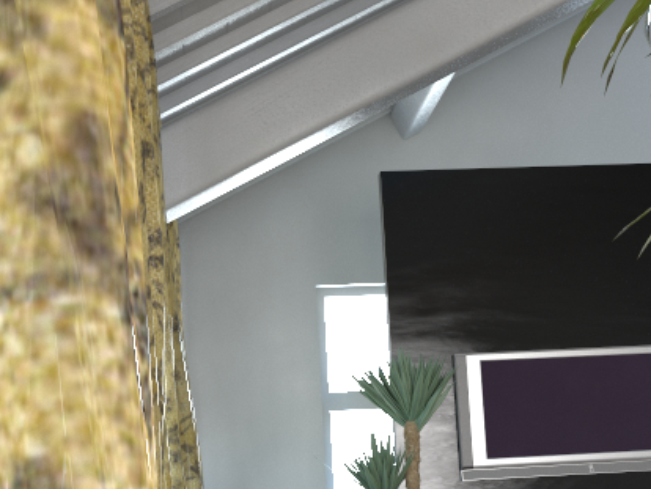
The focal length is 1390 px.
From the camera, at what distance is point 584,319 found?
7.21m

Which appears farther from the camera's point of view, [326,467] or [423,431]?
[326,467]

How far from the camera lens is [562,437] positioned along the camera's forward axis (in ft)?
23.1

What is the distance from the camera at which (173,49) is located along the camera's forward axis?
568cm

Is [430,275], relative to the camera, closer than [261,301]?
Yes

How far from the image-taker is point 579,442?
705 cm

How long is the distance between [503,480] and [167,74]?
2.75m

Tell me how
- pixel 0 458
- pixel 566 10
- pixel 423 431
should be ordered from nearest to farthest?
pixel 566 10
pixel 423 431
pixel 0 458

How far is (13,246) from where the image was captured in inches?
570

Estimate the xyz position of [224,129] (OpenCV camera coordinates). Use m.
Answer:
(-0.40, -0.46, 5.59)

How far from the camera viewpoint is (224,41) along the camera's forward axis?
5.85 metres

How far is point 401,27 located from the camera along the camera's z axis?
5724mm

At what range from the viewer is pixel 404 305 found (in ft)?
23.5

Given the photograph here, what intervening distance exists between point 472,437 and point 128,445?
4.79 m

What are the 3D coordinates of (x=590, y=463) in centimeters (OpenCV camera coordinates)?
(135, 111, 704)

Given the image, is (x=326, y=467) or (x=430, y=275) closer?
(x=430, y=275)

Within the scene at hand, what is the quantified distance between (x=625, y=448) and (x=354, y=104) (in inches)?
101

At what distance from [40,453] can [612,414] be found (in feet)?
25.3

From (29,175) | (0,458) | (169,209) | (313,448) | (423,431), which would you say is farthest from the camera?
(29,175)

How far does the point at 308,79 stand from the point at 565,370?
2348 mm

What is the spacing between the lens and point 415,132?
898cm

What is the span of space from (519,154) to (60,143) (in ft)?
17.8

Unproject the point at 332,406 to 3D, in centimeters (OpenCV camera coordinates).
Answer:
(5, 103, 881)
